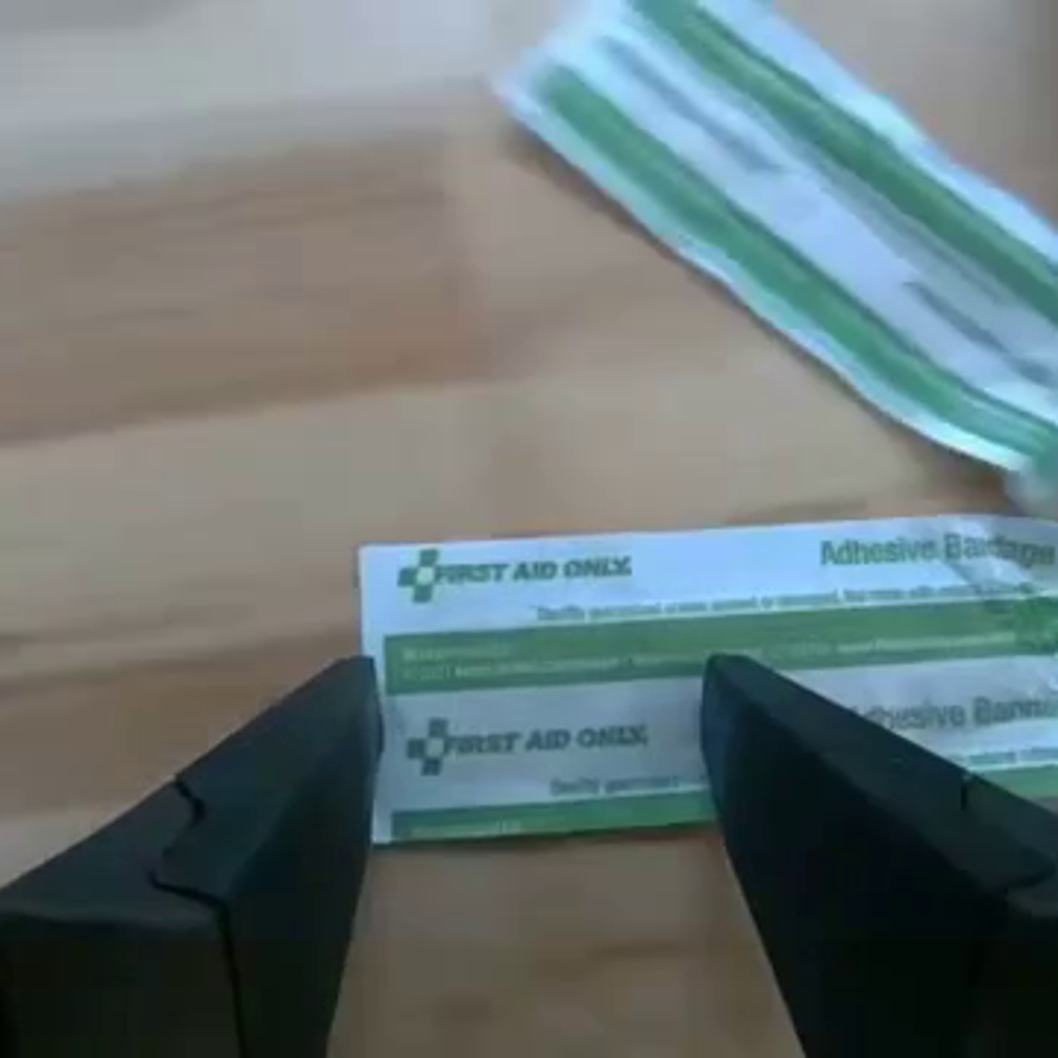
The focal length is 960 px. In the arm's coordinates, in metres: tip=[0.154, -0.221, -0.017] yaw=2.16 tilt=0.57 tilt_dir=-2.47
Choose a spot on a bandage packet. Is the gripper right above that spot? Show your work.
Bandage packet: pixel (650, 642)
Spot straight below the gripper: (550, 696)
Error right in the picture ~ 0.013 m
Error up in the picture ~ 0.007 m
Picture right, in the arm's axes = (cos(yaw), sin(yaw)) = (cos(2.16), sin(2.16)) = (-0.556, 0.831)
Picture up, in the arm's axes = (-sin(yaw), cos(yaw)) = (-0.831, -0.556)
Move = error right * picture right + error up * picture up = 0.013 * (-0.556, 0.831) + 0.007 * (-0.831, -0.556) = (-0.013, 0.007) m
Target = tip + move = (0.154, -0.221) + (-0.013, 0.007) = (0.141, -0.214) m
Length of the move = sqrt((-0.013)**2 + 0.007**2) = 0.015 m
Lined up (within 0.02 m)? 0.015 < 0.02, so yes
